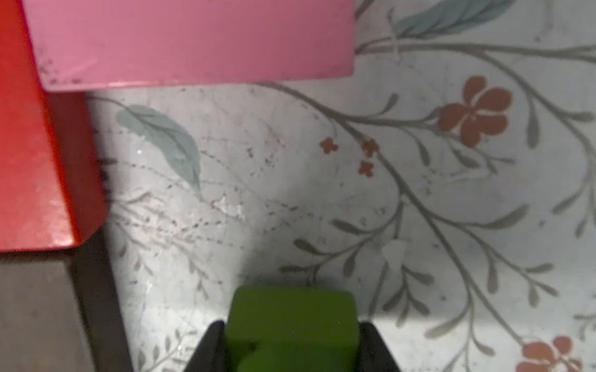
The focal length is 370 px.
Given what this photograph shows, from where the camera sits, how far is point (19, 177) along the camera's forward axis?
8.0 centimetres

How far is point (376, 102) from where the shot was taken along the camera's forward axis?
0.284ft

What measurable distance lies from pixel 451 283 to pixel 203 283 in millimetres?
68

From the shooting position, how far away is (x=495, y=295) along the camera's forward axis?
0.355ft

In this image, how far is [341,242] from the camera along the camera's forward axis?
10.2 cm

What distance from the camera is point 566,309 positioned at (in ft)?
0.360

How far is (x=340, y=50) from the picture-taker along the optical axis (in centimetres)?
6.7

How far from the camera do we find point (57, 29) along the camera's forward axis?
0.066m

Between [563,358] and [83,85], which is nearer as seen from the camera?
[83,85]

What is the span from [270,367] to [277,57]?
2.44 inches

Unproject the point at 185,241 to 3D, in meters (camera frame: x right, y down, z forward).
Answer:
(-0.030, 0.013, 0.102)

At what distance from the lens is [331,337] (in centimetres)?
8.4

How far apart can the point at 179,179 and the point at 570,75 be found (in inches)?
3.77

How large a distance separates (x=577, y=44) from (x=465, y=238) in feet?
0.166

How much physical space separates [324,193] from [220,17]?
0.157ft

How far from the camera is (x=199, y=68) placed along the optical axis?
6.9cm

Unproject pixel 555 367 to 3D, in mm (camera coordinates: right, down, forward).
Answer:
(76, 49, 118)

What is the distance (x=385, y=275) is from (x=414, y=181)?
27 millimetres

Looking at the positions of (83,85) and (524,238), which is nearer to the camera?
(83,85)

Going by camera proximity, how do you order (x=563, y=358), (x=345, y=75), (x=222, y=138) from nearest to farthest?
(x=345, y=75) → (x=222, y=138) → (x=563, y=358)

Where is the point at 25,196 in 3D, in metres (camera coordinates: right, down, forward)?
(-0.059, 0.002, 0.082)

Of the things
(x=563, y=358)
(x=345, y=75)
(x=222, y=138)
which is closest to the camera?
(x=345, y=75)
